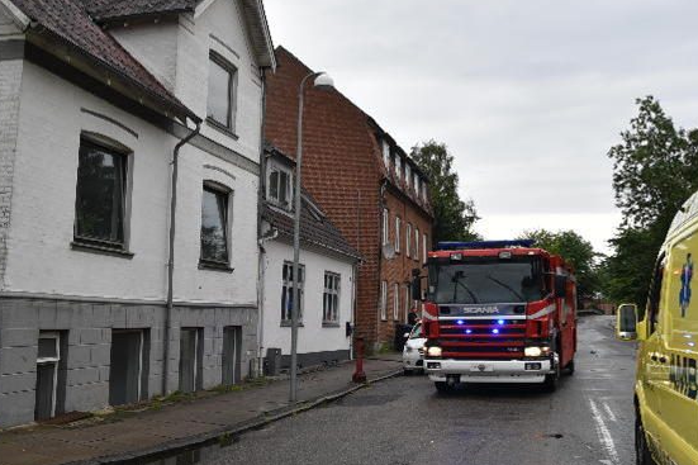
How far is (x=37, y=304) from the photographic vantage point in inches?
425

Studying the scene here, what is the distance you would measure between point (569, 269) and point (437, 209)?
107ft

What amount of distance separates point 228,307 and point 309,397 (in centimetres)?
320

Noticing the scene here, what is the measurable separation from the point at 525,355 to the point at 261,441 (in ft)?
19.3

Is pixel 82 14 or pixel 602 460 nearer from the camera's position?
pixel 602 460

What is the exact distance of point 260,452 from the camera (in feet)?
29.8

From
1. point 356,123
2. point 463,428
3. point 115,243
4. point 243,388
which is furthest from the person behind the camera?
point 356,123

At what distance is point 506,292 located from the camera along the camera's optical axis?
46.6 ft

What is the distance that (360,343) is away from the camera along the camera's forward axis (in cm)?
1736

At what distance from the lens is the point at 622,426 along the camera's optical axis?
419 inches

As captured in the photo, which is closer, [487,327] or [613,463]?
[613,463]

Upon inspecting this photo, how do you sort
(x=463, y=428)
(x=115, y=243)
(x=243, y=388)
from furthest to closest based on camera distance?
1. (x=243, y=388)
2. (x=115, y=243)
3. (x=463, y=428)

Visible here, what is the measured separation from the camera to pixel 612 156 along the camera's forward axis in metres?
48.6

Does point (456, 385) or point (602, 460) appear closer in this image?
point (602, 460)

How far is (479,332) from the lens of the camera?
1402 cm

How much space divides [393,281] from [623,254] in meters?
20.9

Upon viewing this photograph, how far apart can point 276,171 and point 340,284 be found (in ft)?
17.6

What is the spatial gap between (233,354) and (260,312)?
6.35 feet

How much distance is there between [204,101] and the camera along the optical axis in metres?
15.8

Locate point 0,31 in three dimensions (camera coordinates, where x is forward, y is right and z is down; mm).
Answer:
(10807, -4903, -2840)

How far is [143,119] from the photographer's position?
13575mm

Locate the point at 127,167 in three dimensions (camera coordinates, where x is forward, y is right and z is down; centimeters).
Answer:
(1328, -387, -113)

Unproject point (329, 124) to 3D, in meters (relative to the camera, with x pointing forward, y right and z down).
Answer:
(32.34, -0.81, -4.66)
